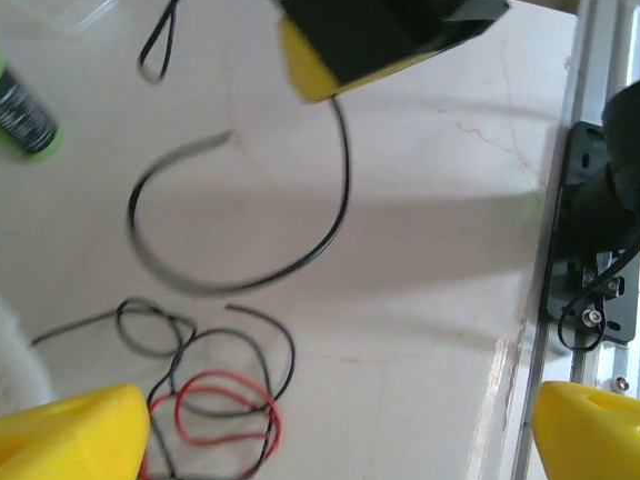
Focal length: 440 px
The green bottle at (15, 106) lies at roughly 340 mm from the camera.
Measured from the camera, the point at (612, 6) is 475 mm away.
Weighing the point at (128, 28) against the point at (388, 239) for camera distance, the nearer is the point at (388, 239).
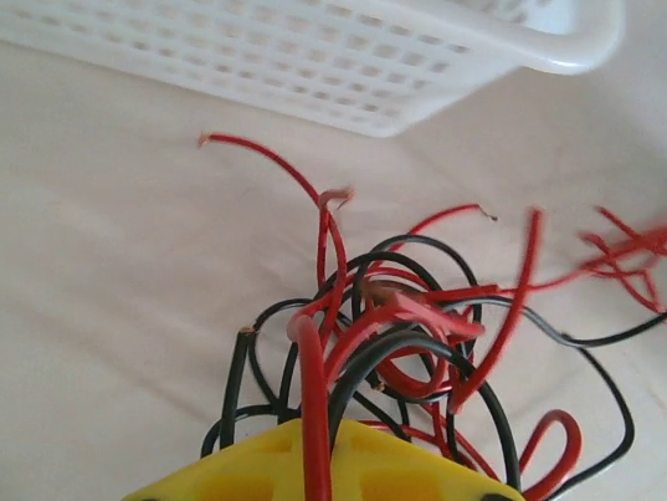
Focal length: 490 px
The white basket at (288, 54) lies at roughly 175 mm from the camera.
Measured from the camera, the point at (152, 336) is 180 mm away.
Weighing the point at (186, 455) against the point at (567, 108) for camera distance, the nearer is the point at (186, 455).
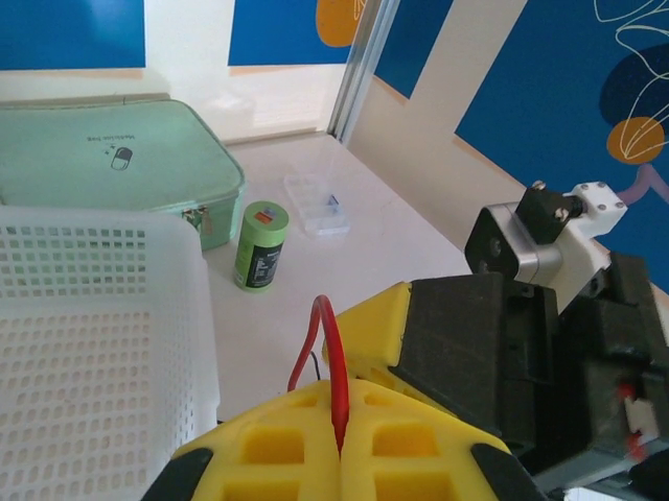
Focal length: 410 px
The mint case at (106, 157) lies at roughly 465 mm from the camera.
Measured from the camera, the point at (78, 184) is 425 mm away.
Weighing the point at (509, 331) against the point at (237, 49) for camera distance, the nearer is the point at (509, 331).
